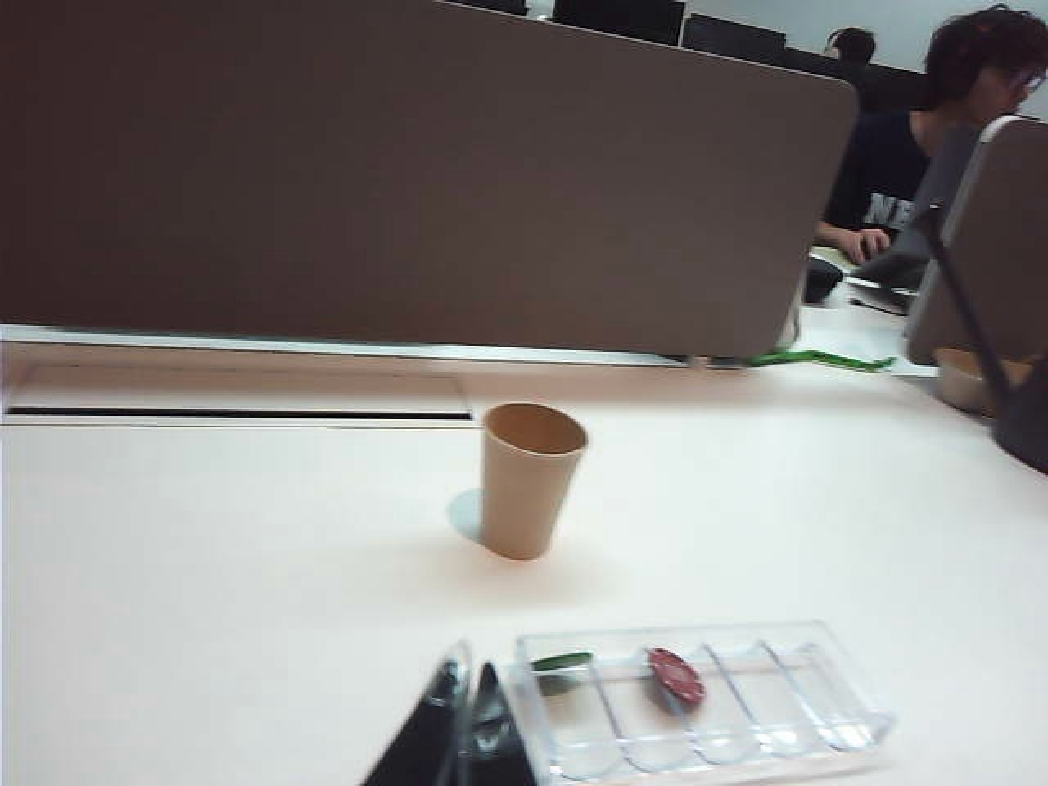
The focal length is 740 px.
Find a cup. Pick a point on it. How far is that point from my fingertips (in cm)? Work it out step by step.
Where the fingertips would meet: pixel (465, 692), depth ≈ 9.5 cm
Cup: pixel (518, 523), depth ≈ 49.6 cm
Ahead = object depth - fingertip depth = 49.6 - 9.5 = 40.1 cm
Right of the fingertips ≈ -0.4 cm
Down from the fingertips ≈ 4.8 cm
Straight-line distance = √(ahead² + right² + down²) = √(40.1² + (-0.4)² + 4.8²) = 40.4 cm
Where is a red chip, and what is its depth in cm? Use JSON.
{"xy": [675, 672], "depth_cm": 43.4}
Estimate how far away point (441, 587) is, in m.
0.48
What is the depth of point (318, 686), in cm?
39.4
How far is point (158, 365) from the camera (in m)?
0.68
